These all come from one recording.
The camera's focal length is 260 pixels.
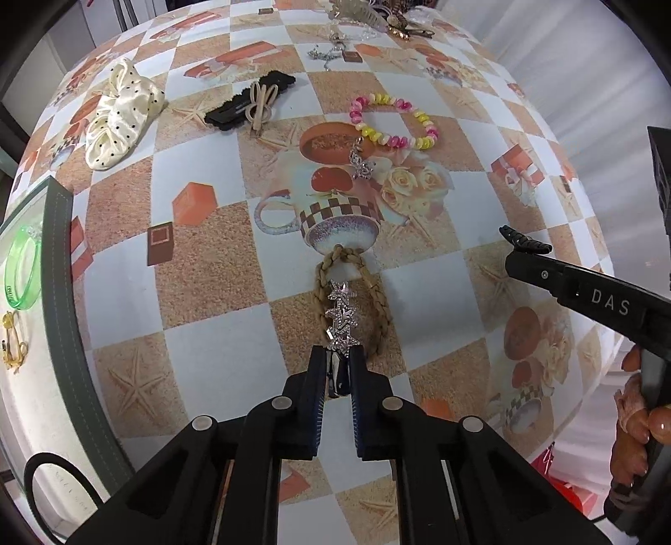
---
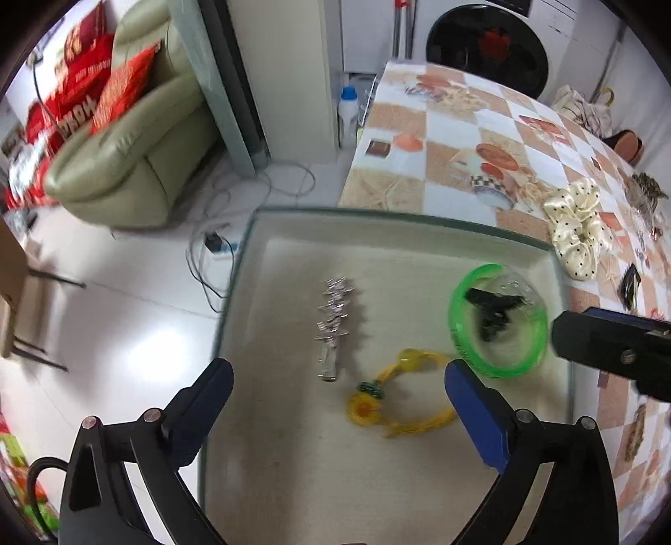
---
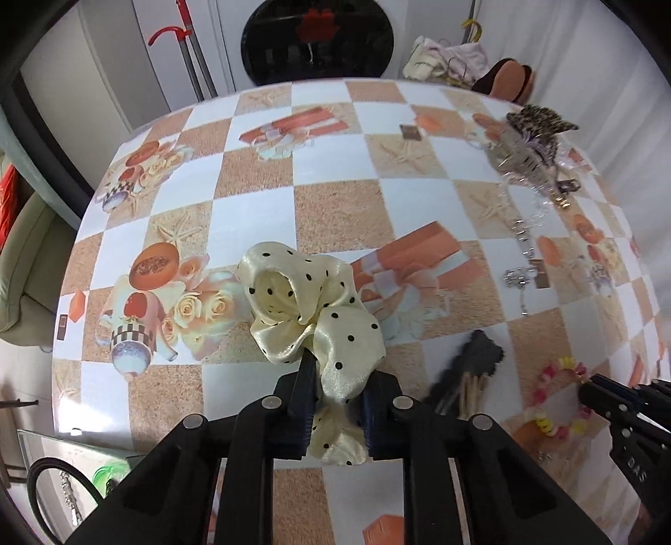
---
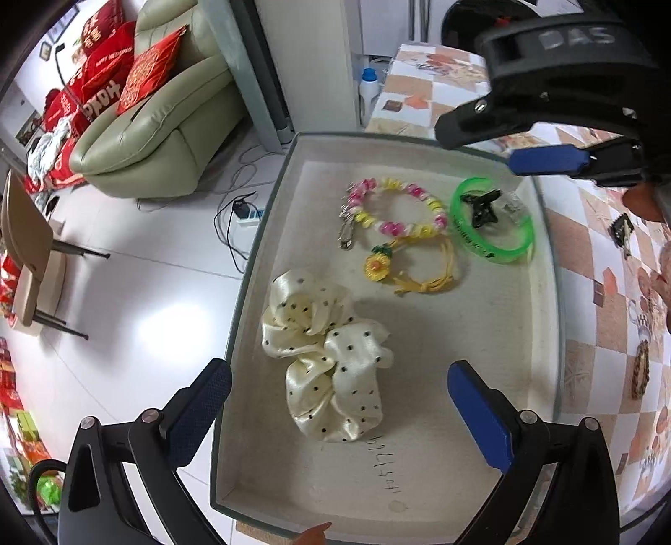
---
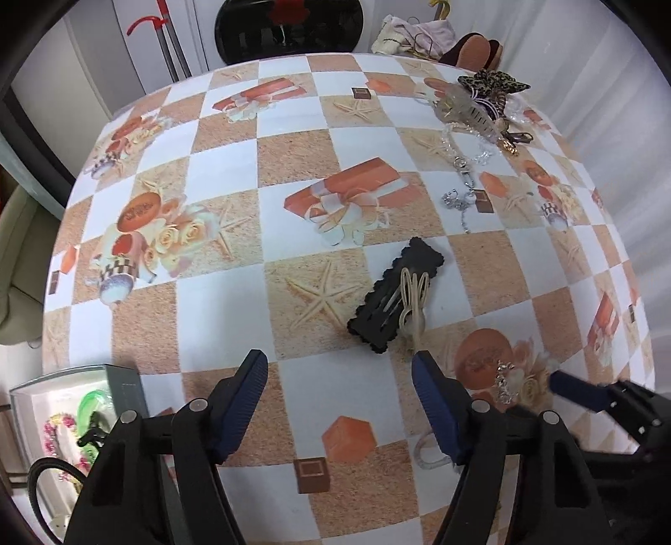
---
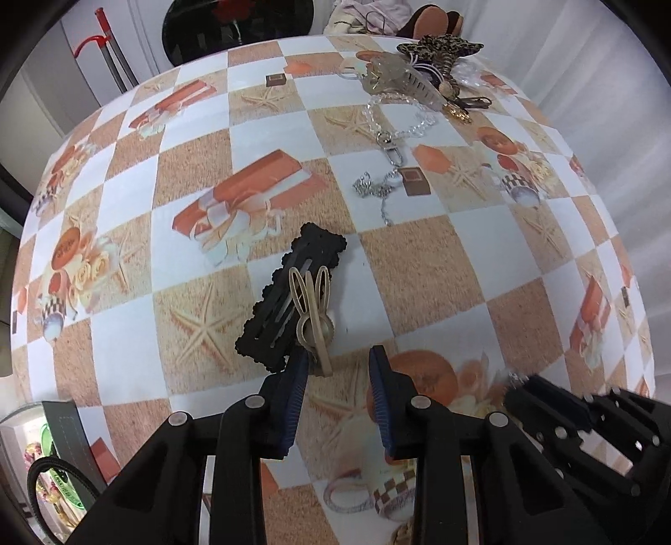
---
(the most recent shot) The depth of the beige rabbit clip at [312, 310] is 12.6 cm.
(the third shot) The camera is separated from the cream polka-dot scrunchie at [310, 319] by 9.8 cm.
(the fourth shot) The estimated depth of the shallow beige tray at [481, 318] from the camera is 16.0 cm.
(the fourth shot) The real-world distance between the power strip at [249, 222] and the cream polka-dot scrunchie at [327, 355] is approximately 83.0 cm.
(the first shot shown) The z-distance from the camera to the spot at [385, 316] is 14.8 cm.
